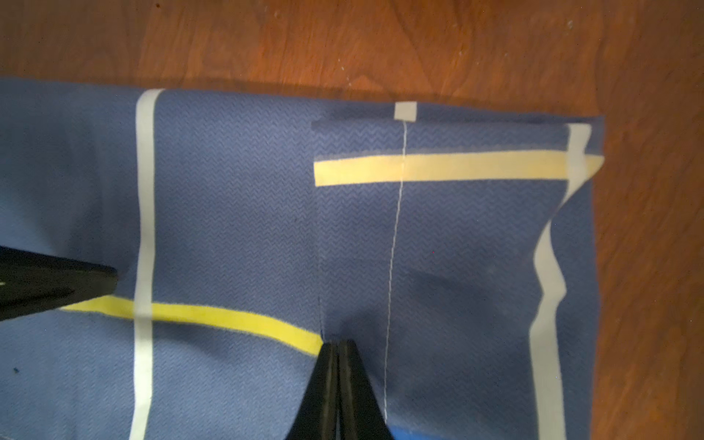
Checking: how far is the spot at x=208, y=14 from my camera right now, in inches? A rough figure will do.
5 inches.

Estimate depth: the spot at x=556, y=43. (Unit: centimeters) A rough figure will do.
10 centimeters, roughly.

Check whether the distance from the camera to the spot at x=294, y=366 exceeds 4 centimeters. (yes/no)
yes

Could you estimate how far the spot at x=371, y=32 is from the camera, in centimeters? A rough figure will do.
11 centimeters or so.

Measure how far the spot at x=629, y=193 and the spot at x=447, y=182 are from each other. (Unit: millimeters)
I get 82 millimeters.

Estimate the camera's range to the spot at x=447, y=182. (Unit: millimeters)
Its depth is about 90 millimeters.

